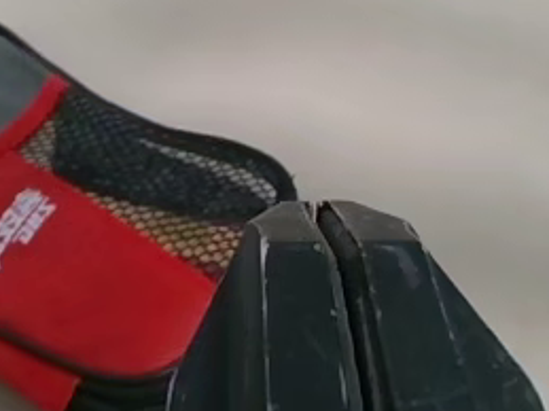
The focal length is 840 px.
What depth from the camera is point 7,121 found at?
0.32 metres

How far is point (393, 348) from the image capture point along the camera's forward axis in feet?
0.22

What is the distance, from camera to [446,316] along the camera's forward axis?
7.3 centimetres

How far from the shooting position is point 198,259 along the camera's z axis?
27.5cm

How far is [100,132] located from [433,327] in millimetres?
263

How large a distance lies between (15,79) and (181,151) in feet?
0.27

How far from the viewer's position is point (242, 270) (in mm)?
77

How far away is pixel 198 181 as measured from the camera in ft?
1.00

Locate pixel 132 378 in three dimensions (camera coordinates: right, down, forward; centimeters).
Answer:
(-4.1, 5.0, 24.4)

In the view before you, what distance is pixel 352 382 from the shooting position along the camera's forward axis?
66mm

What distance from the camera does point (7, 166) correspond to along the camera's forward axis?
295mm

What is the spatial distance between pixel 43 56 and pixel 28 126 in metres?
0.06

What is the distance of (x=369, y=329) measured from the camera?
0.07 meters

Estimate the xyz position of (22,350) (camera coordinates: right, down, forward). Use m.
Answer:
(-0.074, 0.042, 0.245)

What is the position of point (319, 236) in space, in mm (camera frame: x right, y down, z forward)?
(4, 3, 81)
